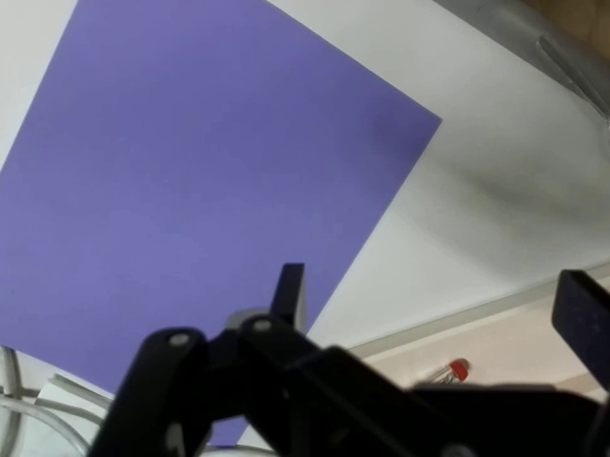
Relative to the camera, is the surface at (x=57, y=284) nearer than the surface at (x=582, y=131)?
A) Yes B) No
B

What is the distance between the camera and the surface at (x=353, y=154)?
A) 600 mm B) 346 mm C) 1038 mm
B

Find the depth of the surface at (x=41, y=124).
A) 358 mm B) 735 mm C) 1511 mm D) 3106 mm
A

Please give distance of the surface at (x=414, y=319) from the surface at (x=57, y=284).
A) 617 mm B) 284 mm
B

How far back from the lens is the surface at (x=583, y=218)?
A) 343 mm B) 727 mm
A

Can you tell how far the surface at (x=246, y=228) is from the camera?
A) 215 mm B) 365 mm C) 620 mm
B

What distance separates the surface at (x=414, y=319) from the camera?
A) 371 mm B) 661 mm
A

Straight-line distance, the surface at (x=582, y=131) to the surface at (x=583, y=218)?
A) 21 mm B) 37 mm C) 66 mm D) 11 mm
C

